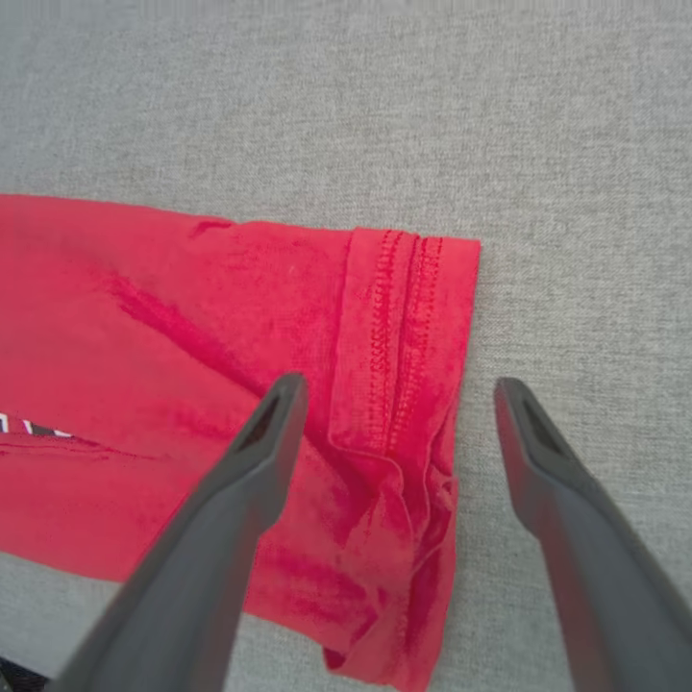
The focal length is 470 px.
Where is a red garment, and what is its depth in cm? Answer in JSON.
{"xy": [107, 318], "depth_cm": 18.2}
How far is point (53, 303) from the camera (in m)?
0.192
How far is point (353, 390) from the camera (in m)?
0.149
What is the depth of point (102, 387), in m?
0.184
